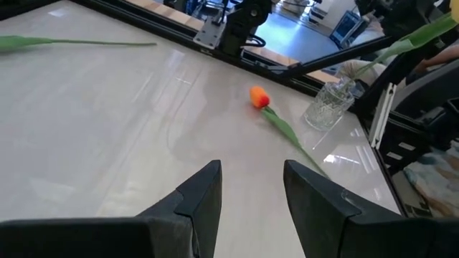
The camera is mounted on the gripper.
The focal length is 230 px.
For the vase at [333, 100], what's the left/right correction for the gripper, in centimetres? Digits only. Use signs: + is right. Answer: 18.2
How much further along its pointing direction must the tool tip go to reach the level of the vase at [333, 100], in centimetres? Digits only. Answer: 33.7
